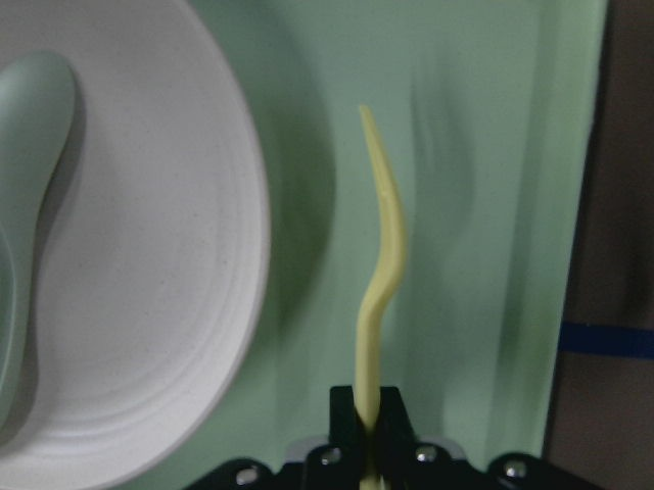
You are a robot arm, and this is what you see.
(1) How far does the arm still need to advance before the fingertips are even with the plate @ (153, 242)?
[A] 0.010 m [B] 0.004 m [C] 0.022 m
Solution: [C] 0.022 m
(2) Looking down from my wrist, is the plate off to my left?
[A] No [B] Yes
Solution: [B] Yes
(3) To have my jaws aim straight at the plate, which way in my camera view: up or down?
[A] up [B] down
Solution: [A] up
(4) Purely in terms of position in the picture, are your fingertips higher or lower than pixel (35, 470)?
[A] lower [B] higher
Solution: [B] higher
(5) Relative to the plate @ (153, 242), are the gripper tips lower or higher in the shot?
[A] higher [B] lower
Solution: [B] lower
